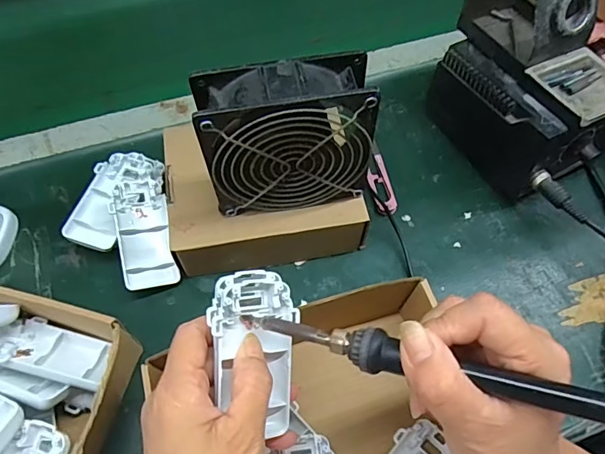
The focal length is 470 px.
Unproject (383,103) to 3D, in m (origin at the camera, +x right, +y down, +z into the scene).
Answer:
(0.089, -0.137, 0.524)

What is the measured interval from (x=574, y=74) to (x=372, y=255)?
23.3 cm

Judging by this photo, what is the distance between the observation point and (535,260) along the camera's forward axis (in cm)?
43.3

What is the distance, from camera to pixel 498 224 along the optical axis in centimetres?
45.1

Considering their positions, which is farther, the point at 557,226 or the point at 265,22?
the point at 265,22

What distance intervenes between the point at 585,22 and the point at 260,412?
15.42 inches

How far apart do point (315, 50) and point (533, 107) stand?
40.1 cm

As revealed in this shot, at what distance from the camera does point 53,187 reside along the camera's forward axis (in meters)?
0.458

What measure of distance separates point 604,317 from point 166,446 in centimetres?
37.0

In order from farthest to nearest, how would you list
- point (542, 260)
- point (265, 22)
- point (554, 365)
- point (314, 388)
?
point (265, 22), point (542, 260), point (314, 388), point (554, 365)

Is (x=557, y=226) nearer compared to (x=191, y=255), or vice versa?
(x=191, y=255)

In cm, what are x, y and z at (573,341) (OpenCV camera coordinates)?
(22.7, 9.5, 39.6)

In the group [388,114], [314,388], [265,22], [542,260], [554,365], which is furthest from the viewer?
[265,22]

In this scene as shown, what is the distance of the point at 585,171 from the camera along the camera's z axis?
19.12 inches

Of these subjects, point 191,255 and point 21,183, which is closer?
point 191,255

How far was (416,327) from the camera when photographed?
0.737 feet

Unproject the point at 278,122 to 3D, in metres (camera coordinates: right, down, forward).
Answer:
(-0.015, -0.068, 0.307)

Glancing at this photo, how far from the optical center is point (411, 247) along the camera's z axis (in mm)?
437

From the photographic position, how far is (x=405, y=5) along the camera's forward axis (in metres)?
0.717

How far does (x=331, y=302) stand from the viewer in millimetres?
339

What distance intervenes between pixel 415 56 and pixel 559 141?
20.7 cm

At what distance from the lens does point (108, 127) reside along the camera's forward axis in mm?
493

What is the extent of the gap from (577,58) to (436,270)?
223 millimetres
